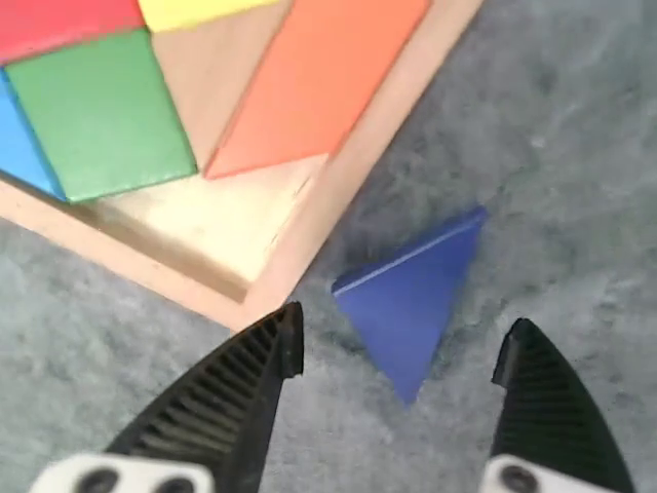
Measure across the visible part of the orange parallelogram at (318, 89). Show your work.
Real span ≈ 2.8 cm
Edges: (264, 54), (359, 115)
Apparent span = √((359 - 264)² + (115 - 54)²) = 113 px
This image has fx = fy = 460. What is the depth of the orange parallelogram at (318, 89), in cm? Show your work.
Depth = focal length · real span / apparent span = 460 · 2.8 / 113 = 11.4 cm
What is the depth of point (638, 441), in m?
0.17
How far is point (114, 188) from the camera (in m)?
0.13
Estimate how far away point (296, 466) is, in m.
0.18
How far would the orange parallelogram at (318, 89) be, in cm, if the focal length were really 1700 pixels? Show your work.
Depth = focal length · real span / apparent span = 1700 · 2.8 / 113 = 42.1 cm
